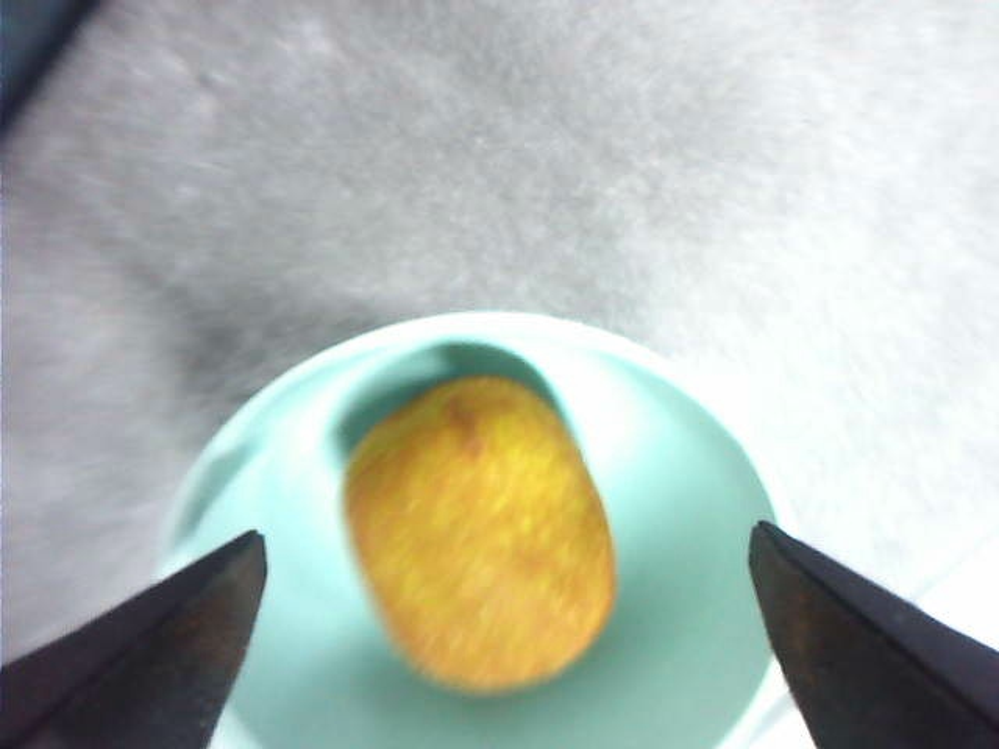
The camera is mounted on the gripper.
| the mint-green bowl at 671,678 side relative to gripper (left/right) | right |
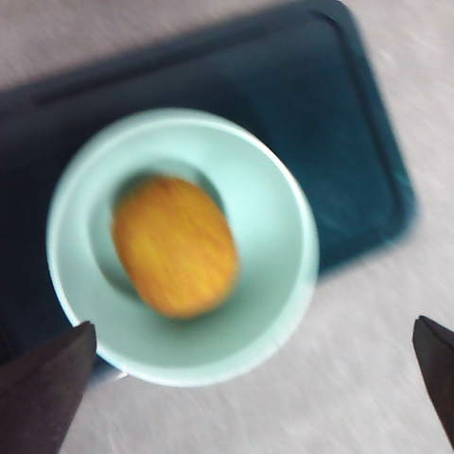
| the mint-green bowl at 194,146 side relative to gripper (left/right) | left |
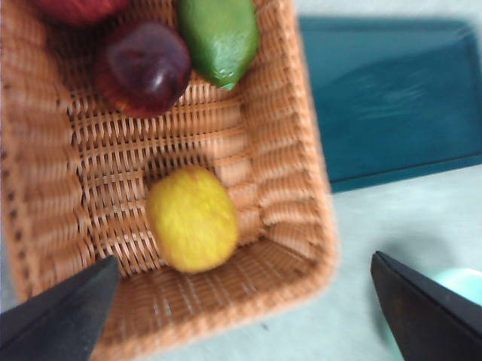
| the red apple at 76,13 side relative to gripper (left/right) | left |
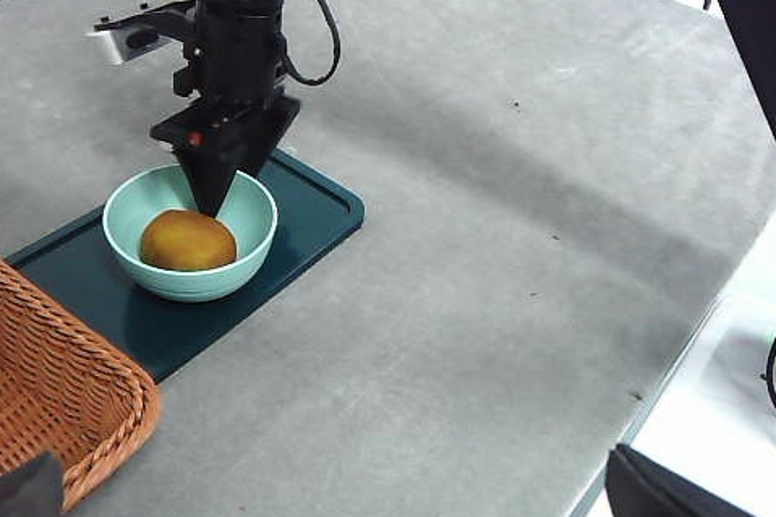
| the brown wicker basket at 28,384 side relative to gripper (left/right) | left |
